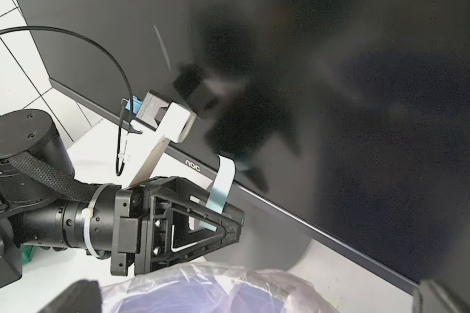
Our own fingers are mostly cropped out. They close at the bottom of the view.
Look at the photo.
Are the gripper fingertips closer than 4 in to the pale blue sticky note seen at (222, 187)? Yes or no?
No.
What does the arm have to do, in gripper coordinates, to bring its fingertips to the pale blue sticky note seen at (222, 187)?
Left: 1.6 in, then down: 4.9 in, then forward: 7.9 in.
